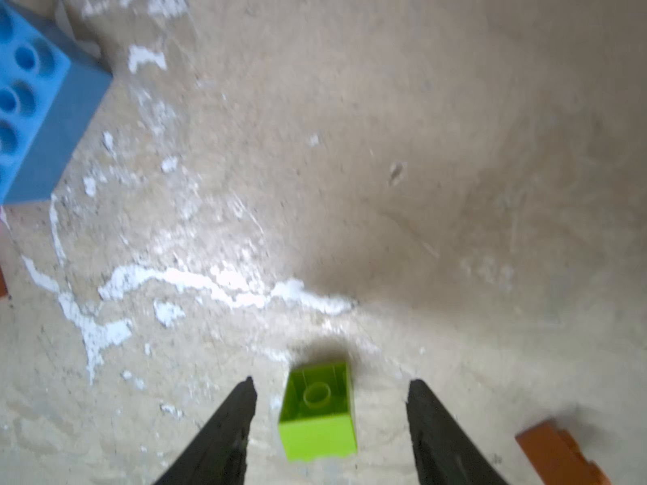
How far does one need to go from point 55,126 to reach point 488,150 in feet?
0.572

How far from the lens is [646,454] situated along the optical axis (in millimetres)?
150

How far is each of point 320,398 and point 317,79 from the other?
0.130 m

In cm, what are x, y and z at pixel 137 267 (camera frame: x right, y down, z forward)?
(-9.1, 1.1, 13.5)

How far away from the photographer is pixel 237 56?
0.111 meters

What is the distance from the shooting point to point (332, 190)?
4.81 inches

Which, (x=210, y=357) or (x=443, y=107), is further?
(x=210, y=357)

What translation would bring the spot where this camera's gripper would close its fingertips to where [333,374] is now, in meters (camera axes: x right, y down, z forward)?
(0.003, 0.012, 0.043)

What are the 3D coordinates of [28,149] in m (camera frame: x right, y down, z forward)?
(-0.111, -0.033, 0.105)

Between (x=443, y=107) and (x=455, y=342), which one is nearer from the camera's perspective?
(x=443, y=107)

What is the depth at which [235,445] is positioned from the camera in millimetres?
78

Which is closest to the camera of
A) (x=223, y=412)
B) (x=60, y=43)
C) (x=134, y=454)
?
(x=223, y=412)

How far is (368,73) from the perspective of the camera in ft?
0.362

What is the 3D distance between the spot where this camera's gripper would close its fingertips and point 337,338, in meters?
0.045

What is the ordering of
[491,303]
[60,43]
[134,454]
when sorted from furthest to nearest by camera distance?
[134,454], [491,303], [60,43]

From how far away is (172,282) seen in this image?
0.136m

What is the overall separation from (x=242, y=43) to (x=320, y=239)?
0.267ft

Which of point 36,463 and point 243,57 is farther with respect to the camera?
point 36,463

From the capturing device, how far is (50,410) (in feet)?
0.523

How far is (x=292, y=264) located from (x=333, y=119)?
64 millimetres

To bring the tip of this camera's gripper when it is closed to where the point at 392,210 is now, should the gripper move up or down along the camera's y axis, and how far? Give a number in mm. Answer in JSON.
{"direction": "up", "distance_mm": 64}

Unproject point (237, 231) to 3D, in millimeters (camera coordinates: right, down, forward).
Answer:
(-40, -5, 129)

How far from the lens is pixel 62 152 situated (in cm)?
11.8

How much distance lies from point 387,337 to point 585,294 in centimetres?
9.6

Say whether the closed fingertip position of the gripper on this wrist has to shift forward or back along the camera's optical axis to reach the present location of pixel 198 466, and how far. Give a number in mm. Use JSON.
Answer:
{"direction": "back", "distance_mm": 34}

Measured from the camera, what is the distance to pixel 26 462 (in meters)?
0.170

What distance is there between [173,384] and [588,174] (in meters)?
0.224
